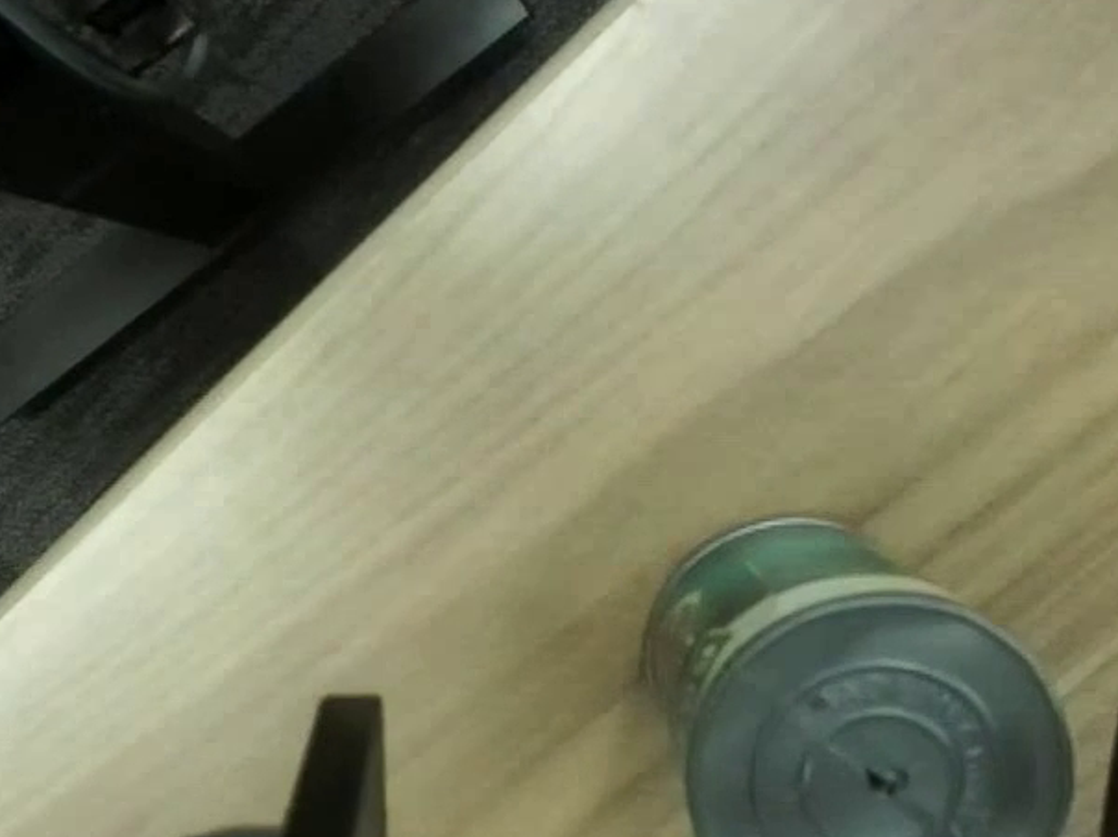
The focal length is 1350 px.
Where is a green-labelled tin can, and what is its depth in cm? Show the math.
Location: (854, 701)
Opposite edges: (686, 780), (1039, 672)
Size in the image = √((1039 − 686)² + (780 − 672)²) = 369 px
Physical size ≈ 4.3 cm
Depth = focal length × physical size ÷ size in the image = 1350 × 4.3 ÷ 369 = 15.7 cm
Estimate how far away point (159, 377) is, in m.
1.278
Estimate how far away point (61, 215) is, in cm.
126.4
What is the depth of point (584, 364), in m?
0.216
